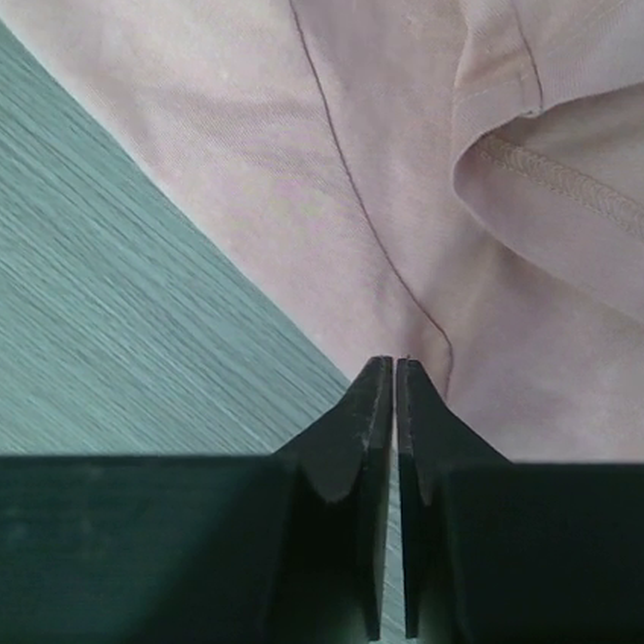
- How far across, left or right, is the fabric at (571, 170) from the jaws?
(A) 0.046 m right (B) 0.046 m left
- (A)
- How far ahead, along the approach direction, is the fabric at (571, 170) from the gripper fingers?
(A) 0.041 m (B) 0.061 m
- (A)
